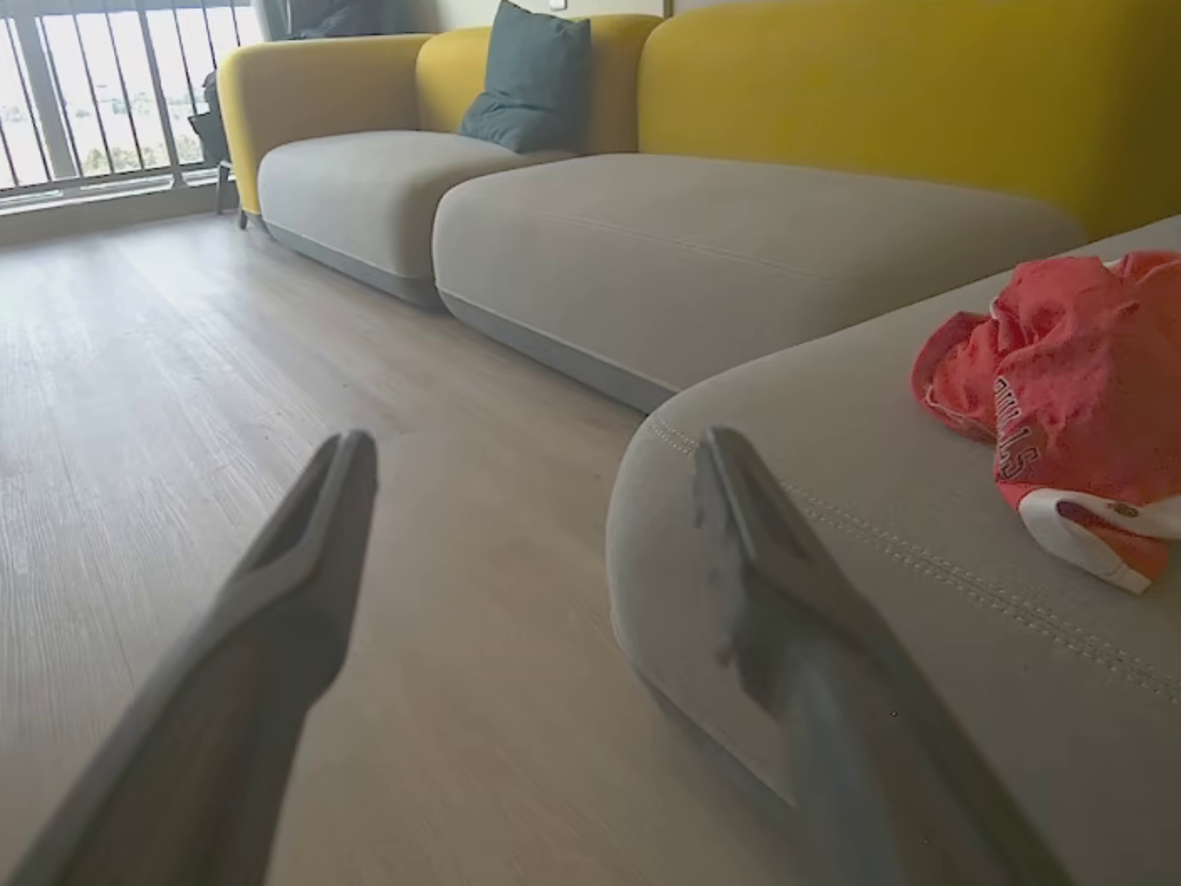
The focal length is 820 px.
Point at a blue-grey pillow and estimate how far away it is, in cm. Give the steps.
Position in the image: (530, 106)
Edge pixels: (514, 149), (557, 17)
Size in pixels = sqrt((557 - 514)^2 + (149 - 17)^2) = 139 px
True size: about 31.9 cm
Depth = focal length * true size / size in pixels = 820 * 31.9 / 139 = 188.2 cm
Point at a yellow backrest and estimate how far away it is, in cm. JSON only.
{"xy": [1029, 89], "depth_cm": 119.1}
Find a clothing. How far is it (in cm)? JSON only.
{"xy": [1059, 375], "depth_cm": 43.3}
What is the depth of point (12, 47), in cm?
283.9
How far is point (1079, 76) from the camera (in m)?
1.140
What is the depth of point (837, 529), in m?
0.511
